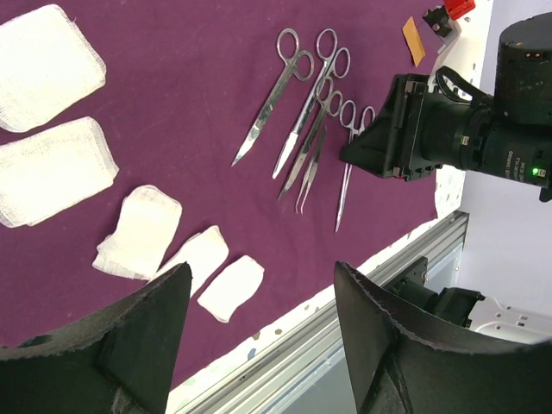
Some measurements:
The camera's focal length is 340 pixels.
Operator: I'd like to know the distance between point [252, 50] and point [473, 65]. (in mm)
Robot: I get 489 millimeters.
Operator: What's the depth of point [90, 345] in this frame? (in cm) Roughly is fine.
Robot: Looks like 7 centimeters.
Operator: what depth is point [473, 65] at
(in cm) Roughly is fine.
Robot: Roughly 59 centimeters.
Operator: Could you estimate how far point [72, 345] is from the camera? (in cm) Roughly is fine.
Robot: Around 7 centimeters.
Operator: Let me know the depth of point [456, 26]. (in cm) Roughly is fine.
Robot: The camera is 29 centimeters from point [456, 26].
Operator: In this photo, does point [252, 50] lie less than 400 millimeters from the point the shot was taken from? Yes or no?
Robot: yes
